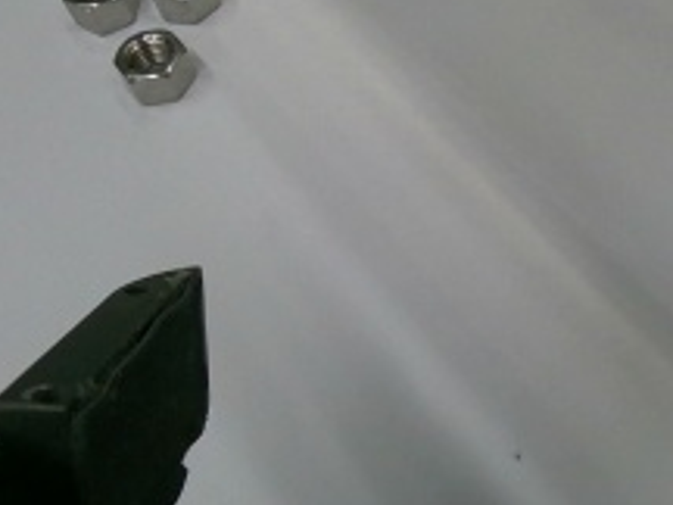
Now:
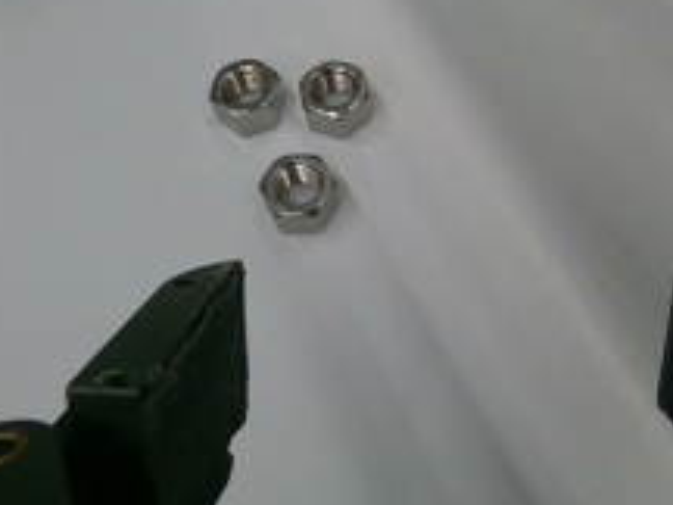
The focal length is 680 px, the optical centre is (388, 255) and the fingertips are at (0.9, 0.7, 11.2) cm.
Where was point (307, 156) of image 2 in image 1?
[158, 32]
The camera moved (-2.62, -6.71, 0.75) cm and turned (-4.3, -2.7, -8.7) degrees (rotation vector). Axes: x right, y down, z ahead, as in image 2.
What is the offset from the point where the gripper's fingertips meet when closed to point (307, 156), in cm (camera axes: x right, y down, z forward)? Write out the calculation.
Same point in image 1: (158, 32)
Lens distortion: small
Corrected for the turn = (158, 32) rotated by (4.3, 2.7, 8.7) degrees = (227, -53)
Disparity in y = -53 - 156 = -209 px
Pixels from centre = -53 - 255 = -308 px
Depth = (focal length * move down - pixels from centre * move ahead) / disparity = (680 * (-6.71) - (-308) * 0.75) / (-209) = (-4562.8 - (-231)) / (-209) = -4331.8 / (-209) = 20.7 cm
Right of the camera = (x - centre x) * depth / focal length = (307 - 388) * 20.7 / 680 = -2.5 cm
Down from the camera = (y - centre y) * depth / focal length = (156 - 255) * 20.7 / 680 = -3.0 cm
Offset = (right, down, depth) - fingertips = (-2.5, -3.0, 20.7) - (0.9, 0.7, 11.2) = (-3.4, -3.7, 9.5) cm
Would closing now pinch that exact spot? no
